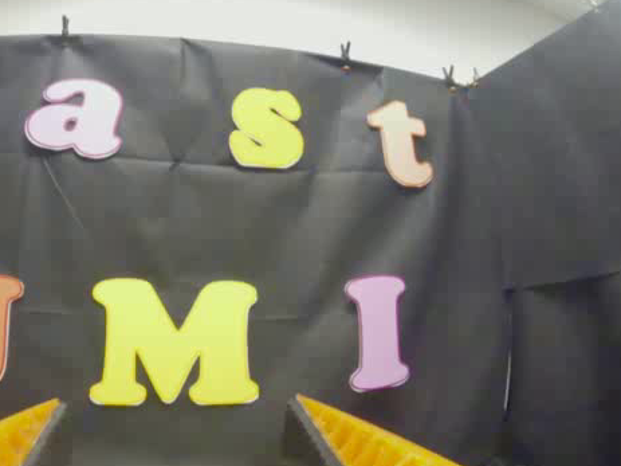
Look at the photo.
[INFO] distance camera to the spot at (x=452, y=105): 1.45 meters
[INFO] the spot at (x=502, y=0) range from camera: 2.49 meters
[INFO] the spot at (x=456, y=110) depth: 1.44 meters
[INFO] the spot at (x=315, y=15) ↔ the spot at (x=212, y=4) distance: 0.50 meters
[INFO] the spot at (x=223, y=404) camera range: 0.94 meters
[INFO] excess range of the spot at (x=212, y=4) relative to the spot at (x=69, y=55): 0.69 meters
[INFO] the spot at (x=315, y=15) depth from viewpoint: 1.88 meters
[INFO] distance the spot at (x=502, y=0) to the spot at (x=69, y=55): 2.98 meters
